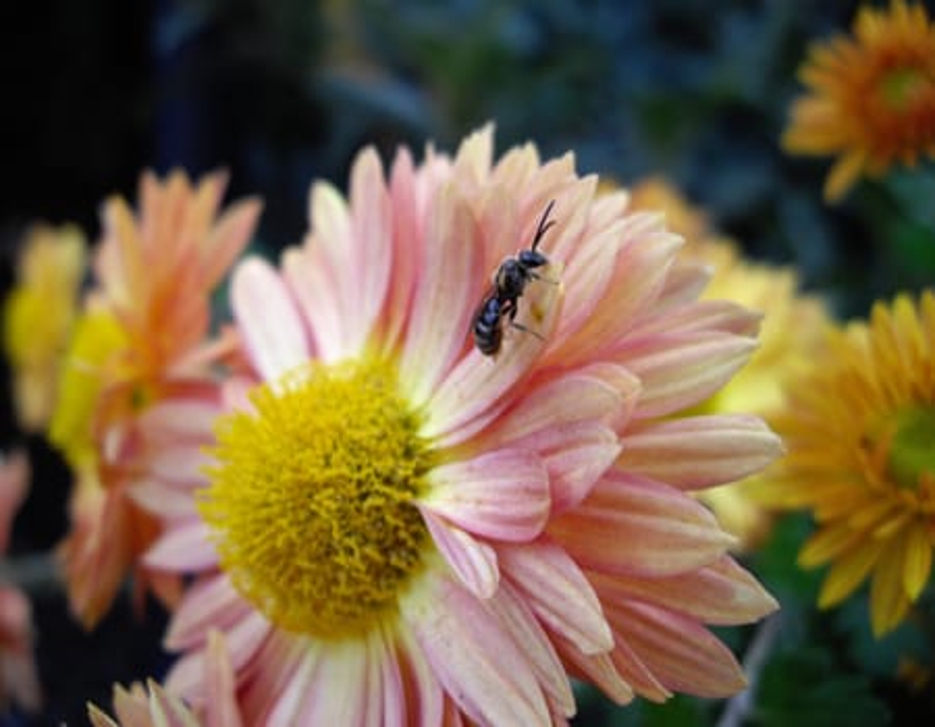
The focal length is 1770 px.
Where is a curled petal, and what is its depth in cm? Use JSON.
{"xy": [640, 530], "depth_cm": 11.3}
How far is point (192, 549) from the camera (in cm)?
14.0
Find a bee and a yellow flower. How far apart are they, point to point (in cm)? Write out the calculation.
Bee: at (510, 291), depth ≈ 11.5 cm
Yellow flower: at (765, 362), depth ≈ 18.7 cm
Difference across the image ≈ 2.9 cm
Depth difference = 18.7 − 11.5 = 7.2 cm
Distance = √(difference across the image² + depth difference²) = √(2.9² + 7.2²) = 7.8 cm
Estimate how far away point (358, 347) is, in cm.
13.6
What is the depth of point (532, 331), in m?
0.116
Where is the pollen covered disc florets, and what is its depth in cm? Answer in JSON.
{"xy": [321, 497], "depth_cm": 12.7}
